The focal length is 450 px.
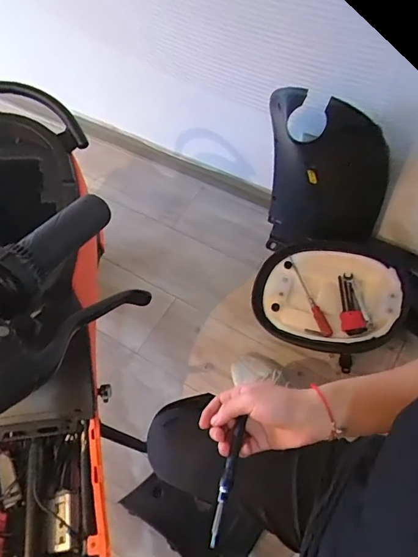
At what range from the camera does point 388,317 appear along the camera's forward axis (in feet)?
3.540

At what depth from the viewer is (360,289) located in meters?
1.162

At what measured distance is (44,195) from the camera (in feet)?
2.502

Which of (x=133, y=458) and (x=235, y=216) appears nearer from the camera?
(x=133, y=458)

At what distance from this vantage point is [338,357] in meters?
1.180

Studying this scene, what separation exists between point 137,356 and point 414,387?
2.792 ft

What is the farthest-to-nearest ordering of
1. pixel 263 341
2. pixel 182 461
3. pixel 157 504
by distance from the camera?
1. pixel 263 341
2. pixel 157 504
3. pixel 182 461

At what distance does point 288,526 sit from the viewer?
65.1cm

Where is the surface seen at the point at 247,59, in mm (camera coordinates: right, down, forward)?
(84, -475, 965)

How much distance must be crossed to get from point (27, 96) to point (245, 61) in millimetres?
477

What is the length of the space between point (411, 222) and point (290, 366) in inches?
18.65

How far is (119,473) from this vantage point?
42.60 inches

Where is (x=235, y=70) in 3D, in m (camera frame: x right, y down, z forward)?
(0.064, -0.501, 1.072)

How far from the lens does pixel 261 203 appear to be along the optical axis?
4.771 ft

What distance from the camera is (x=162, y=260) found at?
143.2cm

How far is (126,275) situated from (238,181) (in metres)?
0.476

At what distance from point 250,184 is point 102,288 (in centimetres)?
57.9

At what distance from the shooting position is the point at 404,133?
1013 mm

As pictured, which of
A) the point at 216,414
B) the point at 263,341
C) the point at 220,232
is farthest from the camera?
the point at 220,232

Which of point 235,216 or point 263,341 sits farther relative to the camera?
point 235,216

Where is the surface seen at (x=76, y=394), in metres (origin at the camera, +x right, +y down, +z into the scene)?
(-0.280, 0.245, 0.937)

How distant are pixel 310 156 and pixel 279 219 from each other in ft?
1.477

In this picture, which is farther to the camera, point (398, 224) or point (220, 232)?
point (220, 232)
